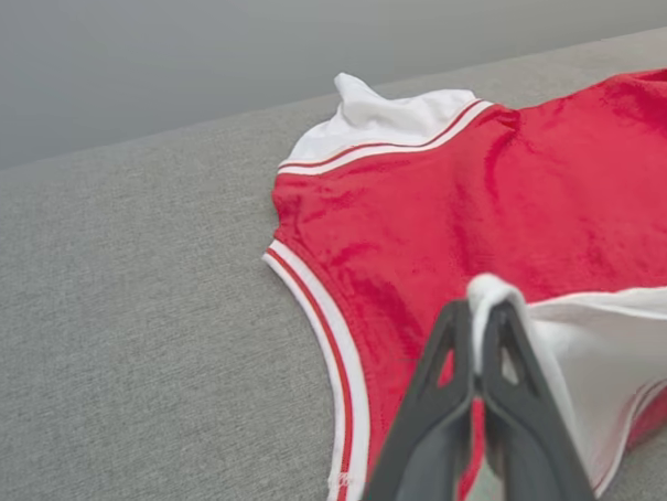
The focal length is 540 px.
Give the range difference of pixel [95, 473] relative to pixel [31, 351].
My estimate is -5.3 cm.
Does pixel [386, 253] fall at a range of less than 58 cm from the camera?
Yes
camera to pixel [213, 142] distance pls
Roughly 43.1 cm.
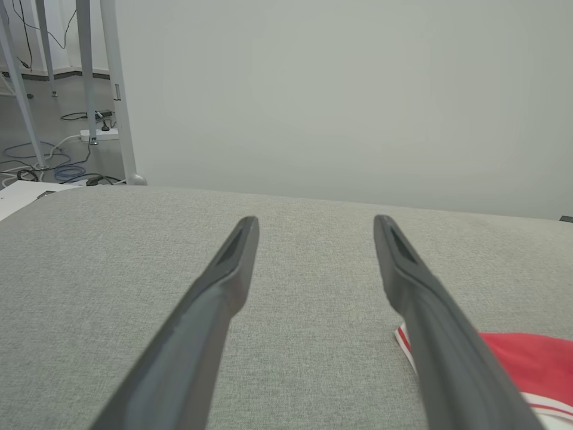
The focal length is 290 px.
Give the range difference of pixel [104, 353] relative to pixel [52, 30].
My estimate is -201.0 cm.
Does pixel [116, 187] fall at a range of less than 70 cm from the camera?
Yes
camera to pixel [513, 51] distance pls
Roughly 54.2 cm.
